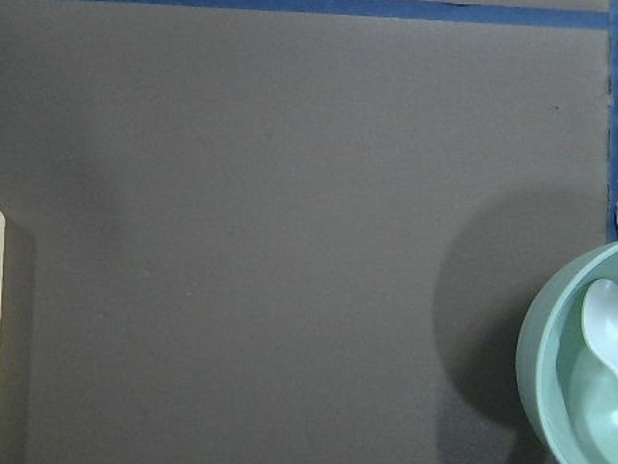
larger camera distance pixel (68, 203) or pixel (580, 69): pixel (580, 69)
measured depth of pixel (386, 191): 331 mm
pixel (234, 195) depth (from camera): 316 mm
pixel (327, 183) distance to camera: 325 mm
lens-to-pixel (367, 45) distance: 327 mm
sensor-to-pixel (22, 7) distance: 294 mm
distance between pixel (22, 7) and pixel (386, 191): 198 mm
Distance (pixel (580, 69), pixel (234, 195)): 205 mm
